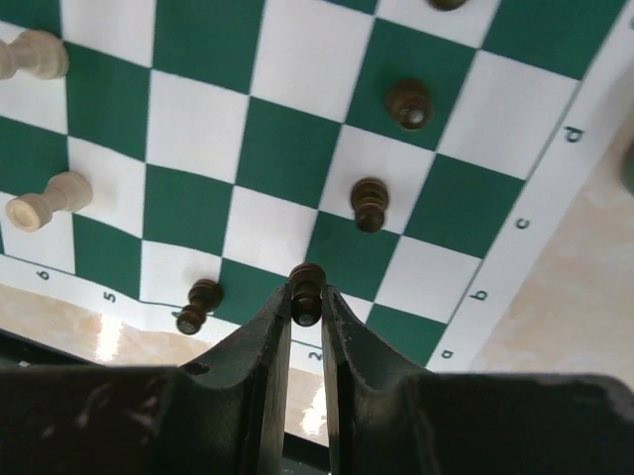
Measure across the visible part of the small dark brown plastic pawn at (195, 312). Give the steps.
Real size ≈ 2.8 cm
Edge pixels: (183, 333), (214, 281)
Apparent size = √((214 - 183)² + (333 - 281)²) = 61 px
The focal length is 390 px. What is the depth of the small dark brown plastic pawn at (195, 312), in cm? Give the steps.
Depth = focal length · real size / apparent size = 390 · 2.8 / 61 = 17.9 cm
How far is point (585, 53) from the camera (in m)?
0.13
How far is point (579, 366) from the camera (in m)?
0.19
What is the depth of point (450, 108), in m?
0.14
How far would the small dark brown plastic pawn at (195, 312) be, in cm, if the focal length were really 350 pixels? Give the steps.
Depth = focal length · real size / apparent size = 350 · 2.8 / 61 = 16.1 cm
